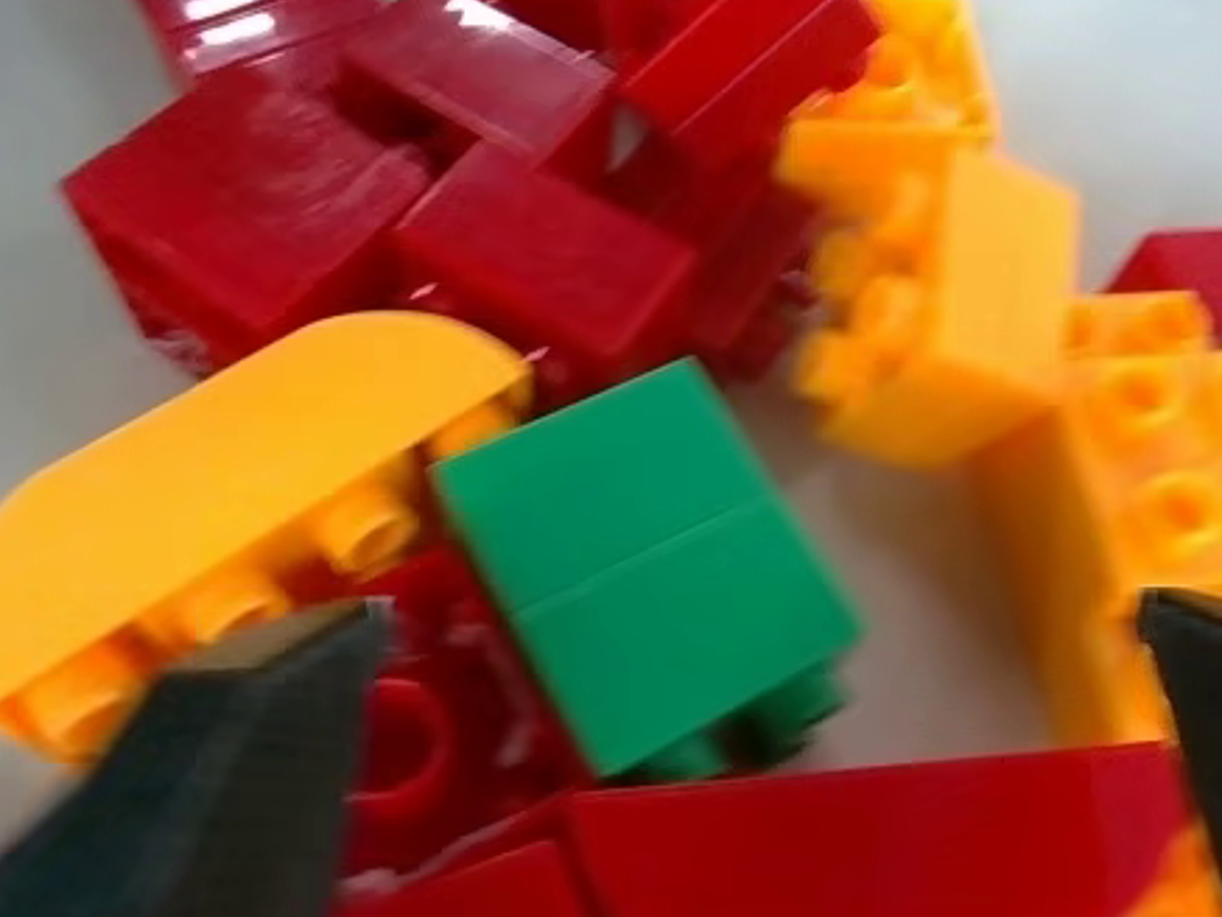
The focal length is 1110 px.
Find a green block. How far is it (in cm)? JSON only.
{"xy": [652, 566], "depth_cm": 11.3}
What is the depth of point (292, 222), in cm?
12.4
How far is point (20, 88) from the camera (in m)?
0.160
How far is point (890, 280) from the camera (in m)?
0.132
